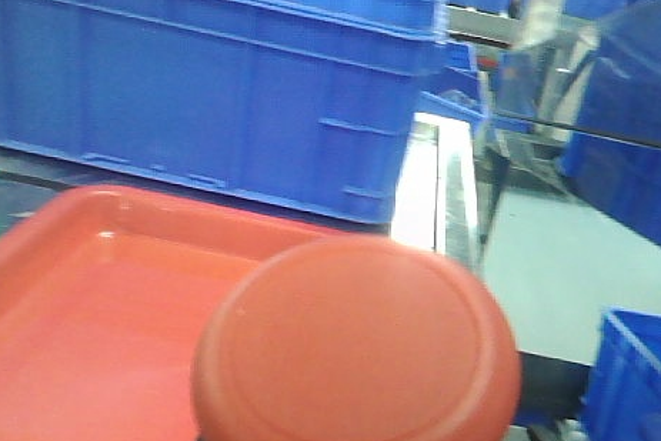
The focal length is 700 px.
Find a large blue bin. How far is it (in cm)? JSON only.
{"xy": [146, 74], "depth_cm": 56.8}
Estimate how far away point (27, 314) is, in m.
0.41
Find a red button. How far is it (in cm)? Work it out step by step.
Position in the image: (354, 378)
Edges: (193, 378), (518, 378)
Span in the image = 518 − 193 = 325 px
Physical span ≈ 3.7 cm
Distance from the camera = focal length × physical span ÷ span in the image = 700 × 3.7 ÷ 325 = 8.0 cm
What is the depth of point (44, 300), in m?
0.43
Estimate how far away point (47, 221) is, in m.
0.46
